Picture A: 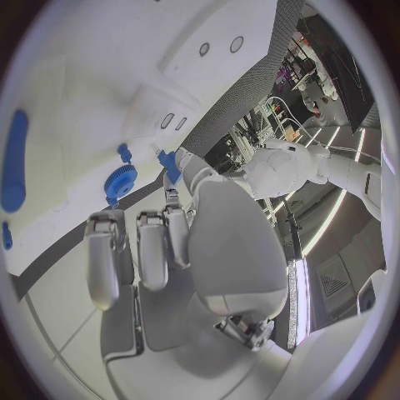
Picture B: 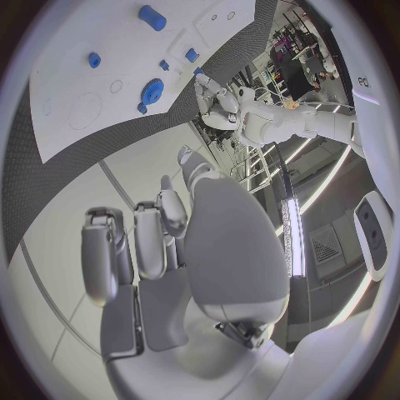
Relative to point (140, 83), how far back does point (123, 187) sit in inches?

approximately 28.8 inches

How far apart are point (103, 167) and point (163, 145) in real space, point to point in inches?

approximately 23.8 inches

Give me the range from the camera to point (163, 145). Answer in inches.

approximately 43.3 inches

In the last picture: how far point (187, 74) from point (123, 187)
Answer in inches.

approximately 36.5 inches

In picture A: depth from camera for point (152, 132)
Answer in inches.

approximately 5.7 inches

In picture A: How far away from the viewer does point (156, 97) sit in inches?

approximately 3.9 inches

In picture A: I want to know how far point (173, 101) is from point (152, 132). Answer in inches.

approximately 1.9 inches

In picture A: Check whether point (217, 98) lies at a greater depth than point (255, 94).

no

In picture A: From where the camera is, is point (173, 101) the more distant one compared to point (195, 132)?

no

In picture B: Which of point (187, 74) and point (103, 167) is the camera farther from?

point (103, 167)

